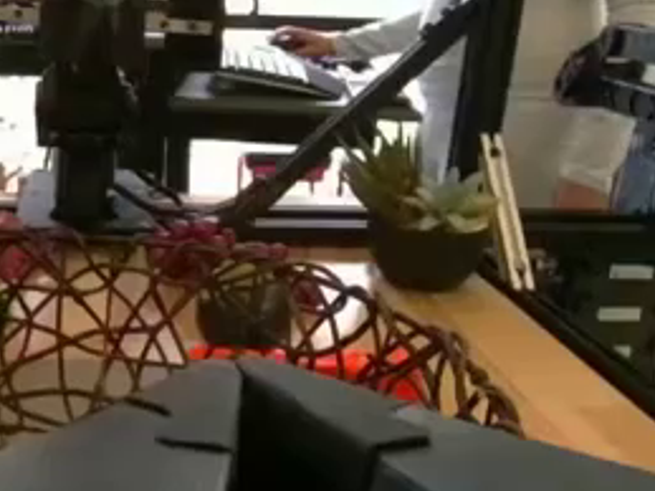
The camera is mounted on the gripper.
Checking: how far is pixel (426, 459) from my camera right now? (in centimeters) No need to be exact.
7 cm
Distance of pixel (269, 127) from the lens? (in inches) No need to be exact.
45 in
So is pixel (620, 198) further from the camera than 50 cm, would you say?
yep
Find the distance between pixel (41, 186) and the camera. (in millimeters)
797 mm
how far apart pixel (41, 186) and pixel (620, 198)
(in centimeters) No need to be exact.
63 cm
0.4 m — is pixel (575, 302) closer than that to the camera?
nope
